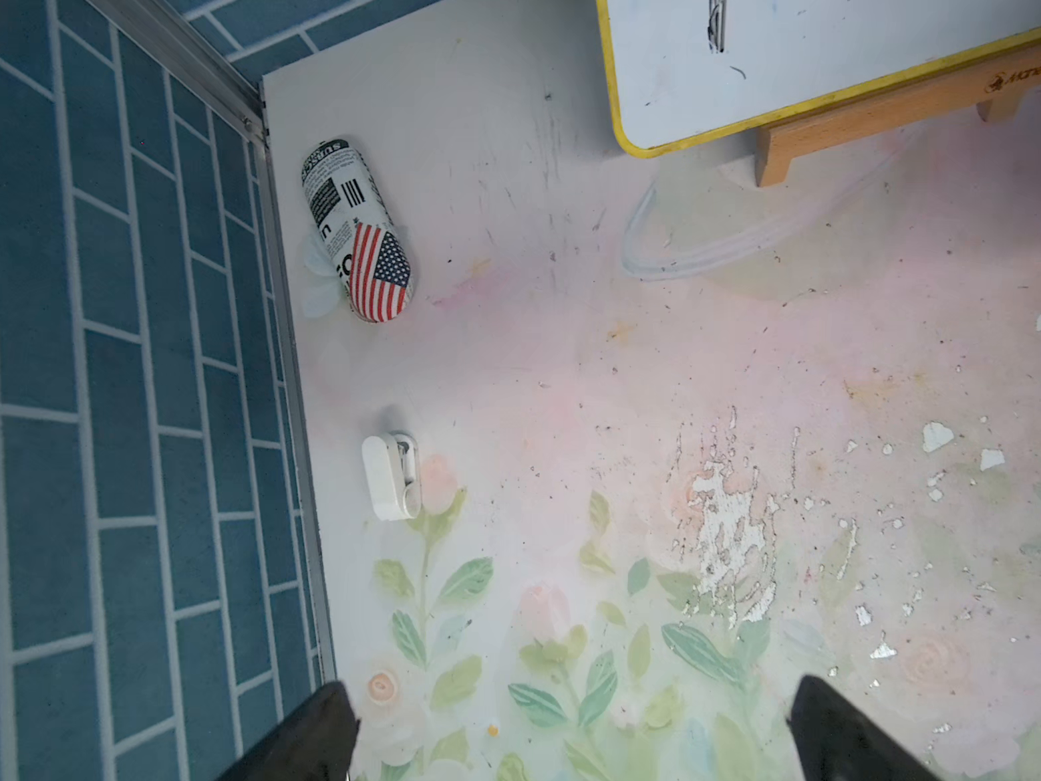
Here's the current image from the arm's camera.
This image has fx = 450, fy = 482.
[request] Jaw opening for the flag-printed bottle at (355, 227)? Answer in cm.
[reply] roughly 6.2cm
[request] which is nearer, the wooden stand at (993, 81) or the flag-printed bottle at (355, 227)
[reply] Looks like the wooden stand.
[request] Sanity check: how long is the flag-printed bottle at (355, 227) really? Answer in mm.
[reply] I make the flag-printed bottle at (355, 227) about 159mm.
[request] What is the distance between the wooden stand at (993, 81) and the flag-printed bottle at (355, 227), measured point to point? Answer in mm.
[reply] Best guess: 444mm.
